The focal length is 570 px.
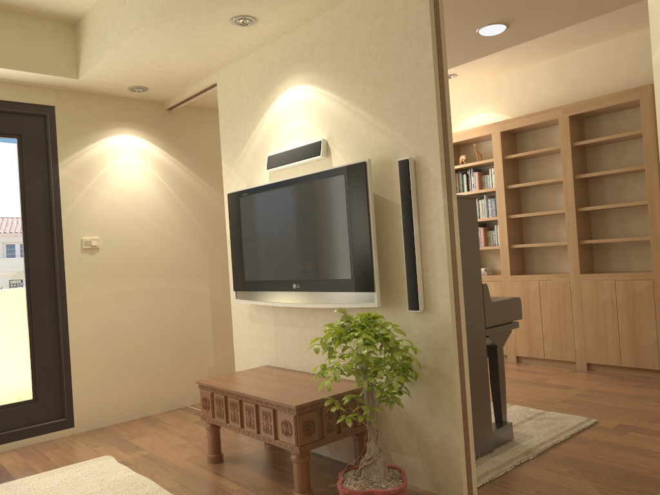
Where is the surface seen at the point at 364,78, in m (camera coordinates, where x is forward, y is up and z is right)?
(3.07, 0.90, 0.19)

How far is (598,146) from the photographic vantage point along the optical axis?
5.34 meters

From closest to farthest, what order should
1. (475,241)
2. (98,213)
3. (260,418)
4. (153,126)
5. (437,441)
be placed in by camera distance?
(437,441) < (260,418) < (475,241) < (98,213) < (153,126)

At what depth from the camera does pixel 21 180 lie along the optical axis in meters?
4.16

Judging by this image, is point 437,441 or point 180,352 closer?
point 437,441

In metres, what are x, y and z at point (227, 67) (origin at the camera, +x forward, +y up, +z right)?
(4.09, 1.29, -0.74)

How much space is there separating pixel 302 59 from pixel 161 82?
142cm

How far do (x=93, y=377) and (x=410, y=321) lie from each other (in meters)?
2.75

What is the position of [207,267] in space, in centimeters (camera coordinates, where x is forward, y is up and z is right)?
(509, -18, -109)

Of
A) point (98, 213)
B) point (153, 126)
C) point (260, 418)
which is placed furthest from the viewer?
point (153, 126)

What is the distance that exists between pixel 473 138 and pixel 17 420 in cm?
484

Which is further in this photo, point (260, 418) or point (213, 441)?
point (213, 441)

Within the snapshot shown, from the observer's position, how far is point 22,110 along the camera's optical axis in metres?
4.16

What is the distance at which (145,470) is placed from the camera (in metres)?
3.40

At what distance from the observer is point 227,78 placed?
4097 mm

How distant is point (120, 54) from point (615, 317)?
4.47 m

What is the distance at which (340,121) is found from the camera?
3221mm

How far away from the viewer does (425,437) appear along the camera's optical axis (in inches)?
112

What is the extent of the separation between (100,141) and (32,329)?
1.52 meters

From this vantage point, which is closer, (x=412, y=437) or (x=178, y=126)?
(x=412, y=437)

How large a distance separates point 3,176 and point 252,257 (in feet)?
6.44

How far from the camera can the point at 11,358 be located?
4079mm

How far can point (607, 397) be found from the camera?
4.28 metres
